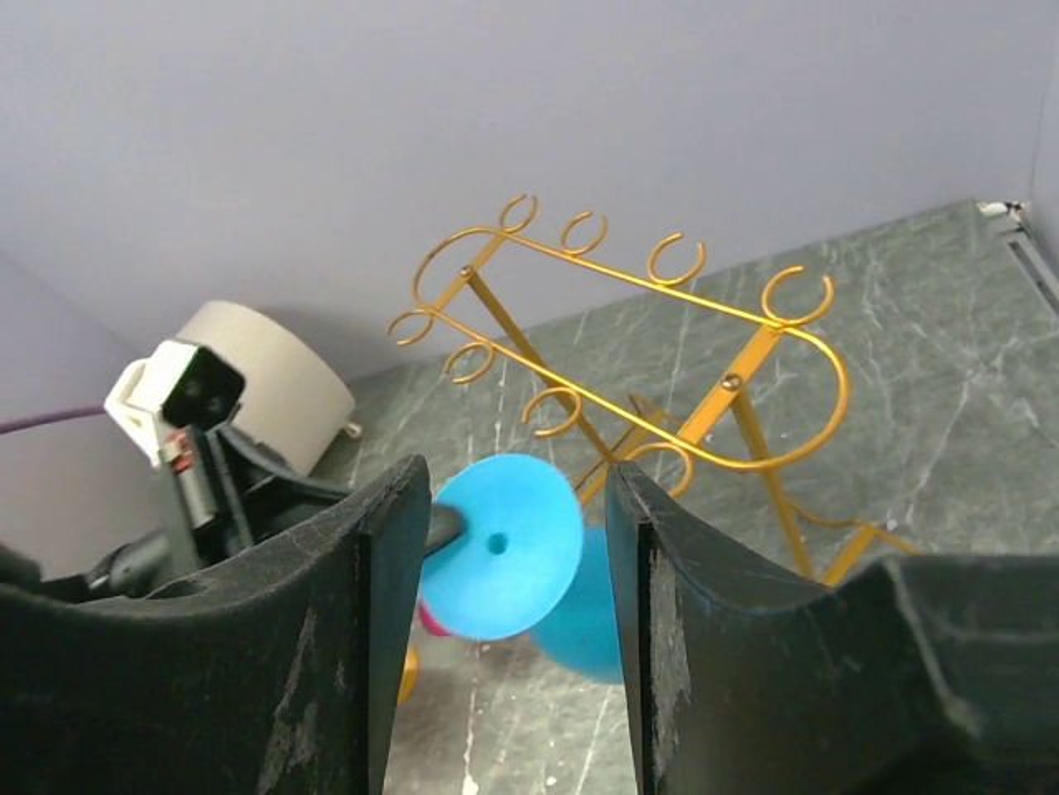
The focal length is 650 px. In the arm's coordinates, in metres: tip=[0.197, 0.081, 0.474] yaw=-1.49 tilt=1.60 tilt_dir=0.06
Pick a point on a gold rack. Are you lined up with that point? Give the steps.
Gold rack: pixel (656, 431)
Where the gripper would land, going straight down: below the image
Offset right in the image ≈ -0.001 m
Offset up in the image ≈ 0.107 m
Image right, in the arm's axes = (cos(yaw), sin(yaw)) = (cos(-1.49), sin(-1.49)) = (0.081, -0.997)
Image up, in the arm's axes = (-sin(yaw), cos(yaw)) = (0.997, 0.081)
Move = offset right × image right + offset up × image up = -0.001 × (0.081, -0.997) + 0.107 × (0.997, 0.081) = (0.107, 0.010) m
Target = tip + move = (0.197, 0.081) + (0.107, 0.010) = (0.304, 0.091) m
Distance to move = √(0.107² + 0.010²) = 0.107 m
Lined up (within 0.02 m)? 0.107 ≥ 0.02, so no
